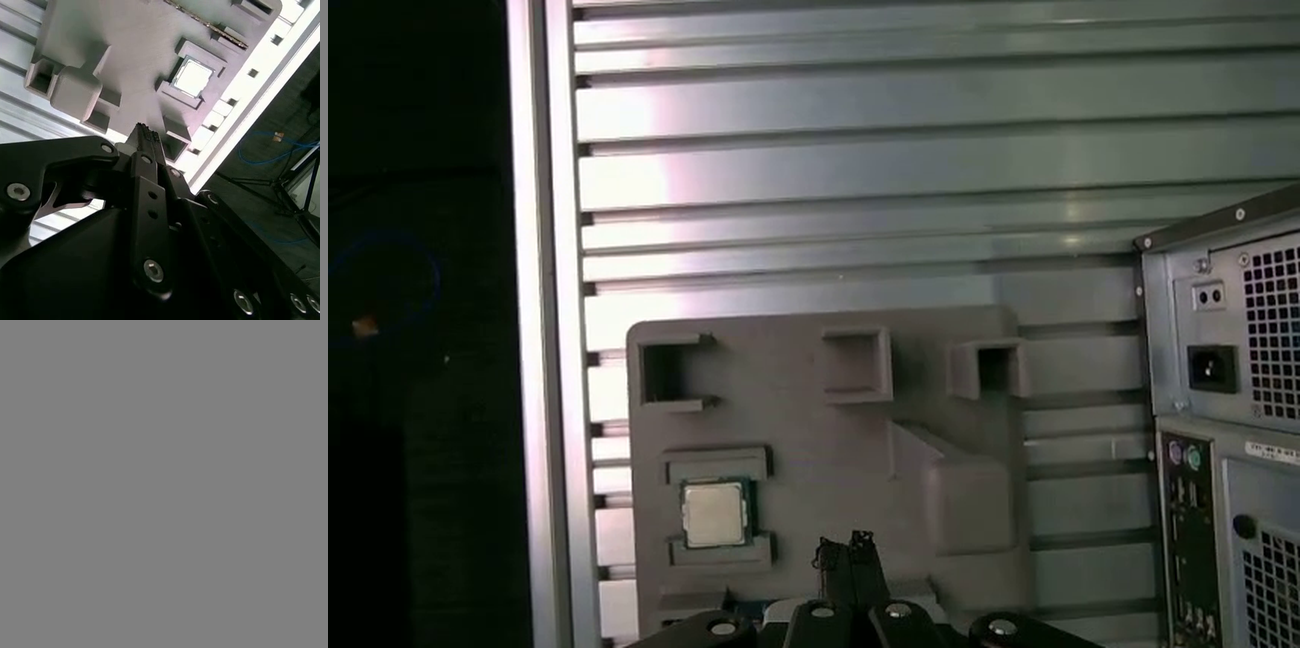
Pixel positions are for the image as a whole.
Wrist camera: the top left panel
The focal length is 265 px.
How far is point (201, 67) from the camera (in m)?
0.286
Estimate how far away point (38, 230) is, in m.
0.460
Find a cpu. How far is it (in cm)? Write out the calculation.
Location: (191, 74)
Endpoints: (184, 91), (200, 63)
Size in pixels = sqrt((200 - 184)**2 + (91 - 63)**2) = 32 px
True size ~ 3.4 cm
Depth = focal length * true size / size in pixels = 265 * 3.4 / 32 = 28.2 cm
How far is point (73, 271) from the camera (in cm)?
6.2
